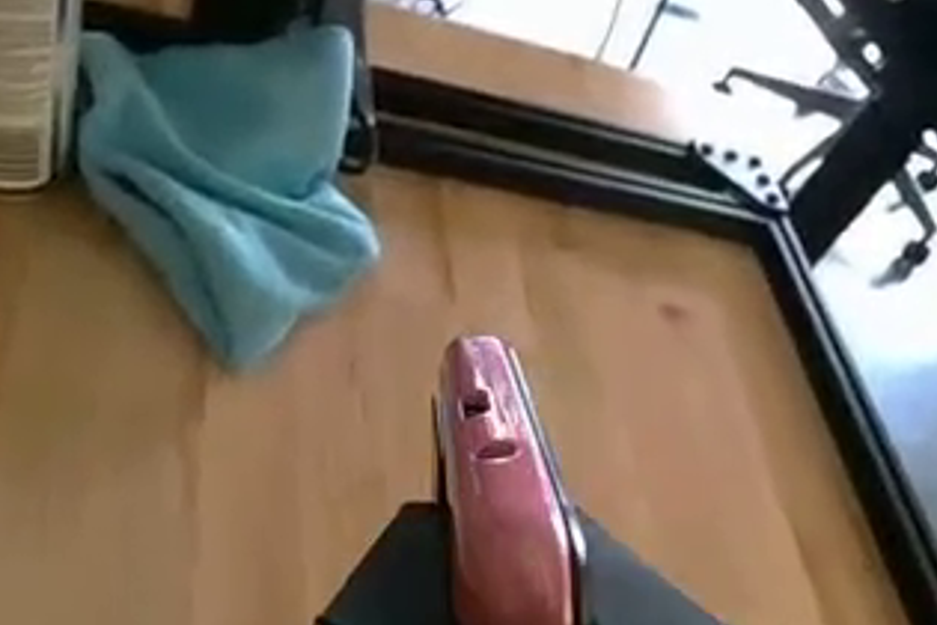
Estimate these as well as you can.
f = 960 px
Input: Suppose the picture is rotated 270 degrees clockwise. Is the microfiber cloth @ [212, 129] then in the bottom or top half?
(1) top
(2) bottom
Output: 2
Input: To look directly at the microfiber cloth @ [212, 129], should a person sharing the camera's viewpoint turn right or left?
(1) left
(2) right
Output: 1
